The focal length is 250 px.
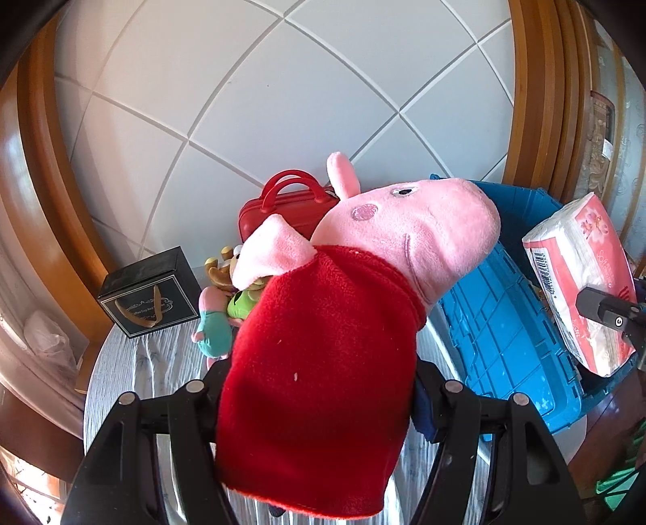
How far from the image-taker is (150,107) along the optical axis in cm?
44.3

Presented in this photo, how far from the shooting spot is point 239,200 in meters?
0.693

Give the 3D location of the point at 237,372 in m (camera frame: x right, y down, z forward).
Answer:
(-0.028, 0.033, 0.073)

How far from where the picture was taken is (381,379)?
0.076 m

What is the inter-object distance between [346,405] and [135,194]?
84.7 centimetres

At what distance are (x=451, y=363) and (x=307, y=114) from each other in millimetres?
703

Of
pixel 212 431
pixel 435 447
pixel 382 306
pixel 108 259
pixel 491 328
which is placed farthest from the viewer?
pixel 108 259

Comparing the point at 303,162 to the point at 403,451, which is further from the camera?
the point at 303,162

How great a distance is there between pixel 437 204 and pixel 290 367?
0.333ft

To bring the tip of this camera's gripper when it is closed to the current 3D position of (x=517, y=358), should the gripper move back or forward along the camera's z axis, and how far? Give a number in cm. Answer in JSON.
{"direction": "forward", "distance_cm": 10.2}

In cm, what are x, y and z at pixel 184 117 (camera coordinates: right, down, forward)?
(-37.0, -41.9, 49.7)

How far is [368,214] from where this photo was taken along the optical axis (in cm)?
12.4

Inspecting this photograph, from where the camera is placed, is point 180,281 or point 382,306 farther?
point 180,281

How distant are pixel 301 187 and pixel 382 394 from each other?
0.663m

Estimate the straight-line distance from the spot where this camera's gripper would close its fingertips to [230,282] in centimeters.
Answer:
47.3

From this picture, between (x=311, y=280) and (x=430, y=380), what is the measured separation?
0.198ft

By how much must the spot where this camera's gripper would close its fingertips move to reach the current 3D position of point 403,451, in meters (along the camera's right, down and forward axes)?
(0.152, 0.296, 0.226)

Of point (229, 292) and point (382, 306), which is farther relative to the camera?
point (229, 292)

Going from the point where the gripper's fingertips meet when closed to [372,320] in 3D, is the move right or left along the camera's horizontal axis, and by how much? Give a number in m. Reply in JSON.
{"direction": "right", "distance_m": 0.018}

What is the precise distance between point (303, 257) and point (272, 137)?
2.037ft

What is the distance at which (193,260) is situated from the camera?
79.7 centimetres

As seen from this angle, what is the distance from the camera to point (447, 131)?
62.2cm

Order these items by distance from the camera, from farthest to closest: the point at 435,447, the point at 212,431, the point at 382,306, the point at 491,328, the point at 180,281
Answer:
the point at 180,281
the point at 435,447
the point at 491,328
the point at 382,306
the point at 212,431

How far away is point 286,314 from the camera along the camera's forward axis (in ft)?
0.278

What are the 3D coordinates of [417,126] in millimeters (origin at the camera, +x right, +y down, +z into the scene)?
(283, -438, 608)

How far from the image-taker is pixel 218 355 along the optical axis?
0.499 m

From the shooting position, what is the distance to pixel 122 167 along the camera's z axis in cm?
52.6
